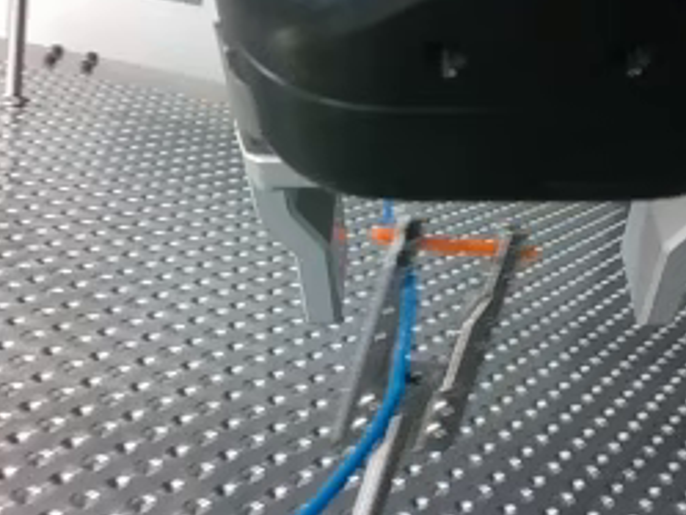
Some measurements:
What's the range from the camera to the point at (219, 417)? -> 37.4 cm
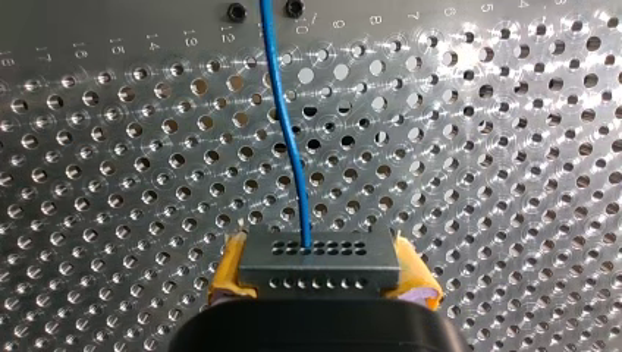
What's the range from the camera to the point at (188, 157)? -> 25.7 cm
